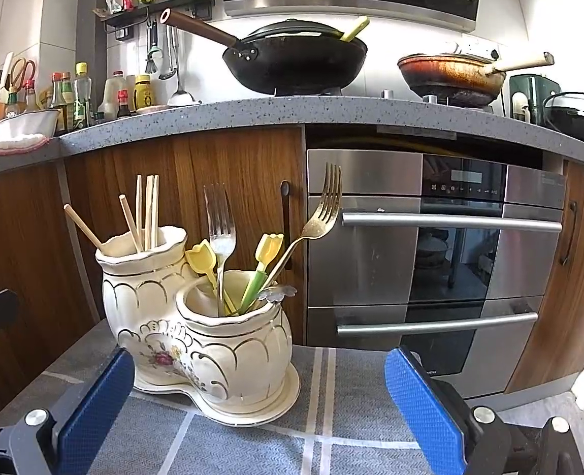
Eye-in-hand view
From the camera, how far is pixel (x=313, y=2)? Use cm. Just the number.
81
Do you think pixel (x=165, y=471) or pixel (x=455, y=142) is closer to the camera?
pixel (x=165, y=471)
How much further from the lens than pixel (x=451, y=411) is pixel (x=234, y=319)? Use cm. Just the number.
13
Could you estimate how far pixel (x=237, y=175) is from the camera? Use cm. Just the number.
50
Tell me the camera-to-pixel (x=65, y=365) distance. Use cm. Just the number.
28
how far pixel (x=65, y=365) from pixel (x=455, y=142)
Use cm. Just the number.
73
